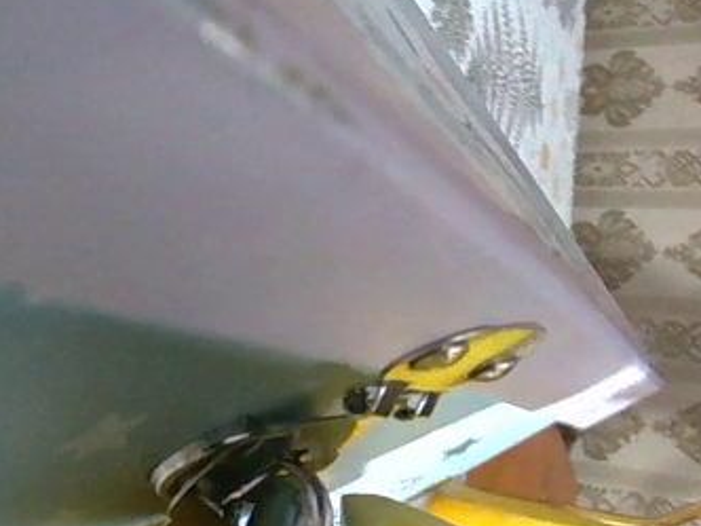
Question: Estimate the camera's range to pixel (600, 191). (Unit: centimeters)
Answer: 72.6 cm

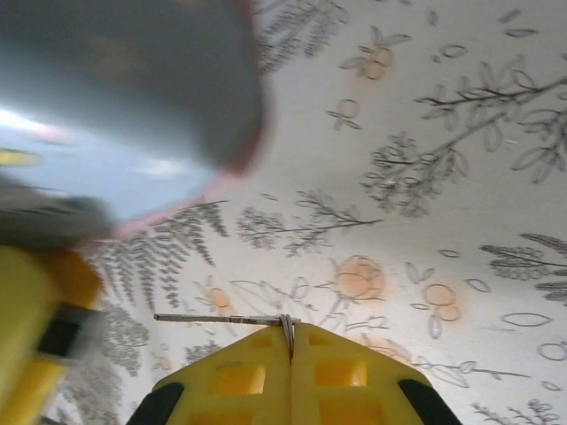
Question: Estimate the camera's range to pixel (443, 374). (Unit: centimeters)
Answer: 11.5 cm

